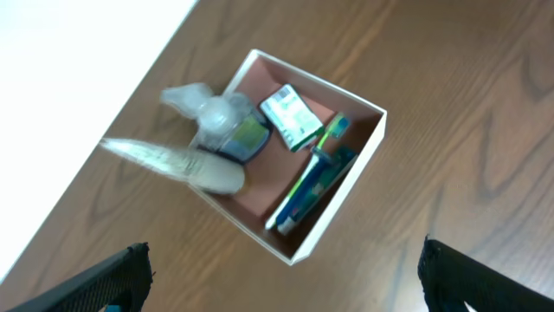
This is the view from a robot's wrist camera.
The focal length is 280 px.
Input: Find the distance between the spot at (309, 62) and the camera. I need it in m. Digits only.
Output: 0.445
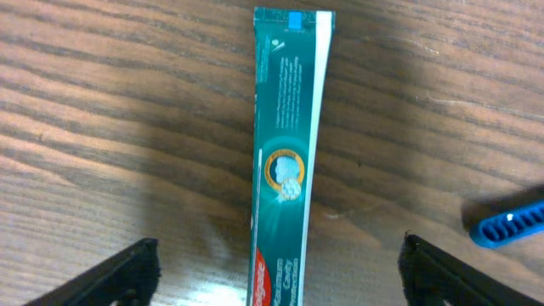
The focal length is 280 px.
Input: Find the distance between the spot at (103, 205) and the camera. I need it in m. Digits only.
Output: 0.119
